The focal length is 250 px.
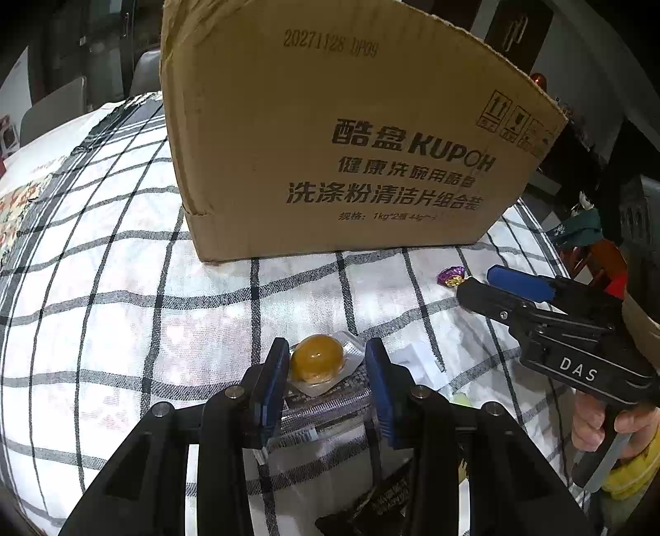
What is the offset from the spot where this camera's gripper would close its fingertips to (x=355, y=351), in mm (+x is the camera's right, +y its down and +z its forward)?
(16, 3, 2)

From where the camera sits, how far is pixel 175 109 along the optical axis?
2.45 inches

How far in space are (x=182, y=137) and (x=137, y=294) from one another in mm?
103

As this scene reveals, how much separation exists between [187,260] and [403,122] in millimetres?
146

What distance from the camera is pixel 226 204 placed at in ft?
0.359

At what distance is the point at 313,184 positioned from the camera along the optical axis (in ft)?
0.371

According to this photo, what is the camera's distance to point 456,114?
87mm

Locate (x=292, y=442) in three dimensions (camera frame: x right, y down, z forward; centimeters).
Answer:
(-1.5, 7.2, 9.5)

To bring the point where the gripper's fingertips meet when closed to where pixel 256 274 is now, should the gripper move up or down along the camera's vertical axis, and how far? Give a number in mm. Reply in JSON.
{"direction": "up", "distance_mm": 38}

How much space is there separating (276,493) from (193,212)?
0.142 m

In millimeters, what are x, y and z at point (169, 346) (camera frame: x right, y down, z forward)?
(-86, 36, 116)

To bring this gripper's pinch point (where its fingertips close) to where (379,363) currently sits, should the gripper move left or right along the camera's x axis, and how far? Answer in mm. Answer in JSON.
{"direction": "right", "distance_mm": 21}

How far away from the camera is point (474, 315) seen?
167 millimetres

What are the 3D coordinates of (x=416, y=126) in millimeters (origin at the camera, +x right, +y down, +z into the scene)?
(40, -68, 92)

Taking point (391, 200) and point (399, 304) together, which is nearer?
point (391, 200)

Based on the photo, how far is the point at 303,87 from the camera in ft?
0.228

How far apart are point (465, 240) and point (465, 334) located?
85 mm

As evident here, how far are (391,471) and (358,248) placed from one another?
140 millimetres

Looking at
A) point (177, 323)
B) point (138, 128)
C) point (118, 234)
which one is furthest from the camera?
point (138, 128)

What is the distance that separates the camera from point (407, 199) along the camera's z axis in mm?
136

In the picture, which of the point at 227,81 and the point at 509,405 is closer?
the point at 227,81

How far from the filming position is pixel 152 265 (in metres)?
0.138

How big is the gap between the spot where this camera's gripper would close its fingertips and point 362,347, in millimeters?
21

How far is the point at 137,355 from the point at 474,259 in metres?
0.261

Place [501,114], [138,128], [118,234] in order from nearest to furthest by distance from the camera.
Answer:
[501,114], [118,234], [138,128]

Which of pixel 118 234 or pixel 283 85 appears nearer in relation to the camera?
pixel 283 85

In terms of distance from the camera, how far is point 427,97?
7.9 cm
